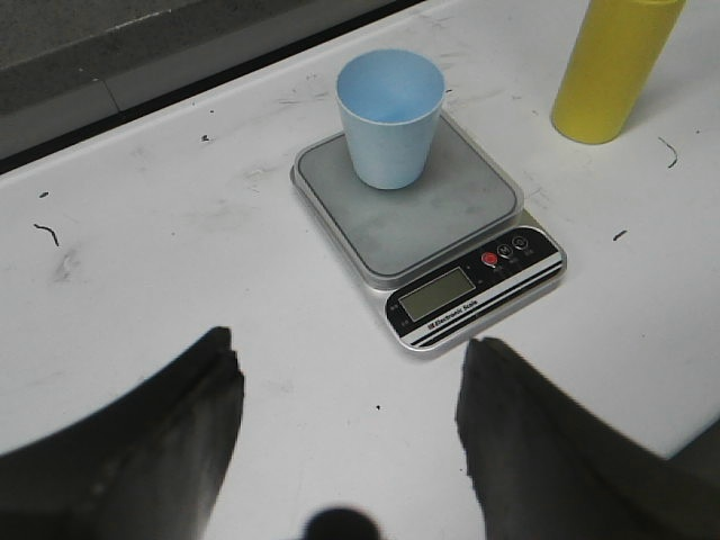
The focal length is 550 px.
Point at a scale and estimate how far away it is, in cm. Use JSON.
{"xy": [446, 250], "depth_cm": 40.2}
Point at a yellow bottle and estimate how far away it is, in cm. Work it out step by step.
Pixel: (623, 34)
Edges: (575, 44), (646, 78)
Span in pixels = sqrt((646 - 575)^2 + (78 - 44)^2) = 79 px
Real span ≈ 6.2 cm
Depth = focal length * real span / span in pixels = 550 * 6.2 / 79 = 43.2 cm
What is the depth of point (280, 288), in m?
0.428
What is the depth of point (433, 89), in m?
0.382
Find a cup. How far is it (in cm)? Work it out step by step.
Pixel: (390, 89)
Edges: (390, 50), (390, 188)
Span in pixels = 188 - 50 = 138 px
Real span ≈ 9.9 cm
Depth = focal length * real span / span in pixels = 550 * 9.9 / 138 = 39.5 cm
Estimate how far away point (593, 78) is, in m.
0.447
